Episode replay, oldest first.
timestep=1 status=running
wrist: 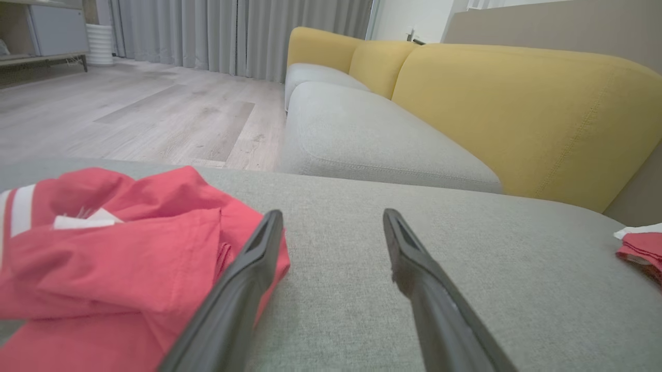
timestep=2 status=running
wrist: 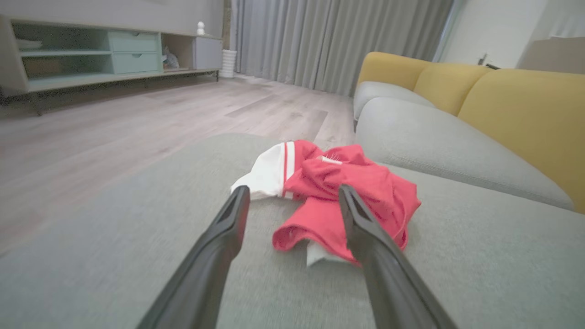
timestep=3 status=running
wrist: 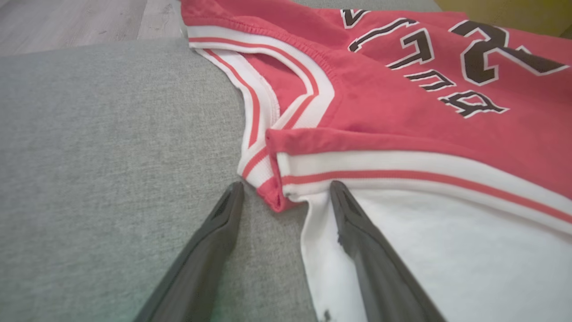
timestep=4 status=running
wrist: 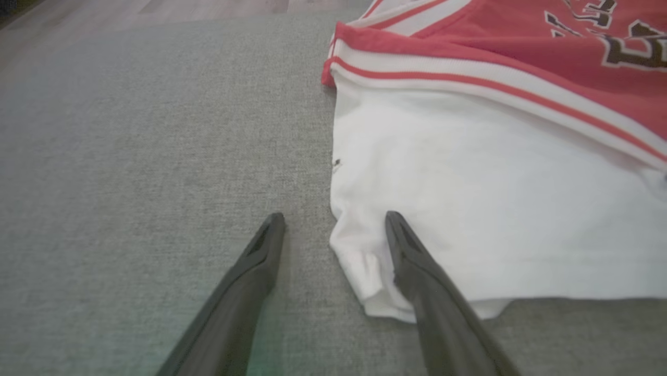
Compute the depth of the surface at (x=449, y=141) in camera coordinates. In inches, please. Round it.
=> Maybe 4 in.
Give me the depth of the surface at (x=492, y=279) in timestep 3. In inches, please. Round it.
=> The depth is 3 in.
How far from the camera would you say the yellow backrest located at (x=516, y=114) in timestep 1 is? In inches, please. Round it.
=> About 28 in from the camera.
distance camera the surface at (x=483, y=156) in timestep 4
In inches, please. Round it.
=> Roughly 4 in.
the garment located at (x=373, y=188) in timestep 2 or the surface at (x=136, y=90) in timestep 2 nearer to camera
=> The garment located at (x=373, y=188) in timestep 2, it seems.
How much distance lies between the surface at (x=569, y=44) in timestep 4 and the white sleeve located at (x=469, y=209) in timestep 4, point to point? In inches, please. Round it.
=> Best guess: 4 in.
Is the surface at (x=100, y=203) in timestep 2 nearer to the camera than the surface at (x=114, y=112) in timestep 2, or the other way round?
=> The surface at (x=100, y=203) in timestep 2 is closer to the camera.
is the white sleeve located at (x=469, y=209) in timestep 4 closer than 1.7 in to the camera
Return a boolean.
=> False
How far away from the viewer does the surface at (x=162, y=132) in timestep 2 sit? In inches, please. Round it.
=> I'd estimate 50 in.
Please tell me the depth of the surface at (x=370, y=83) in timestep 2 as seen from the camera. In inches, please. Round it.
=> 89 in, roughly.
